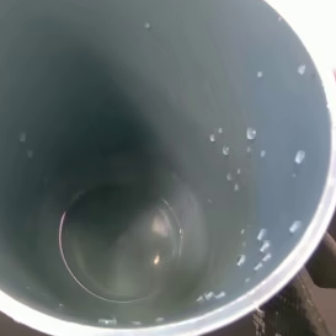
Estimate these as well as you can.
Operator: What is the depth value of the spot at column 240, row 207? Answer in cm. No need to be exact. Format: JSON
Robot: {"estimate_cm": 13}
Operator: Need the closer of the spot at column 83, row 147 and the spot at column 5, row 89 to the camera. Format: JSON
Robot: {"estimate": "spot at column 5, row 89"}
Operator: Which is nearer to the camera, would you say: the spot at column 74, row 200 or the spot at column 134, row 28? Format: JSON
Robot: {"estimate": "spot at column 134, row 28"}
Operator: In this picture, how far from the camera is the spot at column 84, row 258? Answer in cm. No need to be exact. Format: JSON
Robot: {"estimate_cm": 16}
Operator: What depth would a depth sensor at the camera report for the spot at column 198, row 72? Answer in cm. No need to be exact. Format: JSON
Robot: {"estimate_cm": 12}
